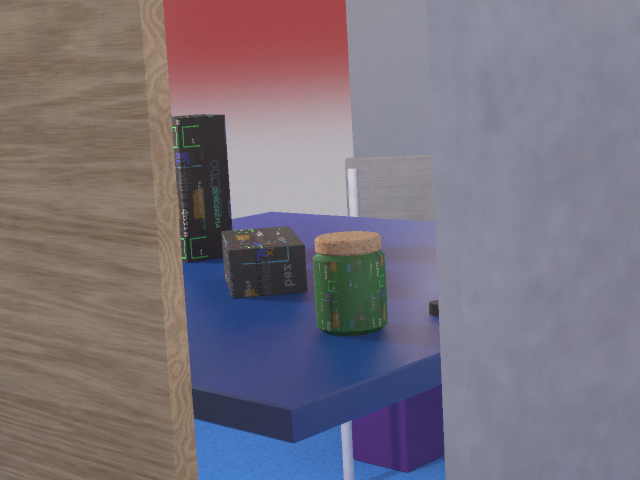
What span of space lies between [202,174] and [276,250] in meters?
0.307

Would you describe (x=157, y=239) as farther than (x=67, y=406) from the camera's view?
No

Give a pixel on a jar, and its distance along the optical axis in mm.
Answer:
(350, 283), 1115 mm

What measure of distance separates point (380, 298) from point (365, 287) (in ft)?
0.076

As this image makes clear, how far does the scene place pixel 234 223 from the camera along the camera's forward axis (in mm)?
2001

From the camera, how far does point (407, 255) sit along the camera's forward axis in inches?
62.04

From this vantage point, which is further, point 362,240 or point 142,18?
point 362,240

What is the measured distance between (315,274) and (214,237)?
0.516 meters

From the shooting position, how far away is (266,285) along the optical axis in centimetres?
135.0

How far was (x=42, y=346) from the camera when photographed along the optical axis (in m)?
0.894

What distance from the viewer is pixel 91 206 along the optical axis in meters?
0.825

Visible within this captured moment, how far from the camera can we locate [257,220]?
79.66 inches

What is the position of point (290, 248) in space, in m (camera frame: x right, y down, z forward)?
(-0.034, 0.010, 1.348)

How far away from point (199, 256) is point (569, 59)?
867mm

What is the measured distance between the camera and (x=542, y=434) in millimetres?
849

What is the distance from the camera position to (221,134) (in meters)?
1.622

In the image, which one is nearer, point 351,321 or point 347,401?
point 347,401

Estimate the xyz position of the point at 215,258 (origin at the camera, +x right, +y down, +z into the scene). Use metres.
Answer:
(-0.148, 0.026, 1.636)
